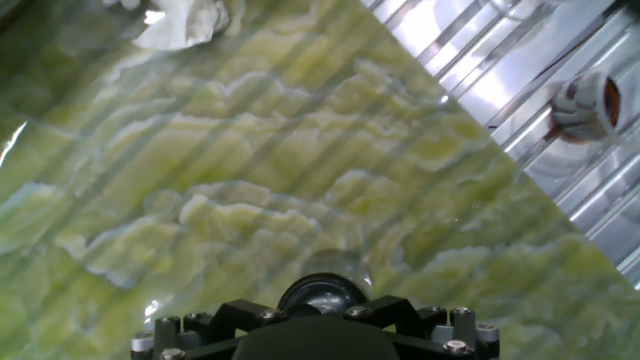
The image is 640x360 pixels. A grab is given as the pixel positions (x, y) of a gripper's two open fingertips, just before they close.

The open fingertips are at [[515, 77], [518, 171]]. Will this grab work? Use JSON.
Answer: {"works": false, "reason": "misses"}

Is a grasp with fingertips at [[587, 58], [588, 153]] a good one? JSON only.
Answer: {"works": true}

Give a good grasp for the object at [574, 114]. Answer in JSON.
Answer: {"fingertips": [[583, 157], [584, 51]]}

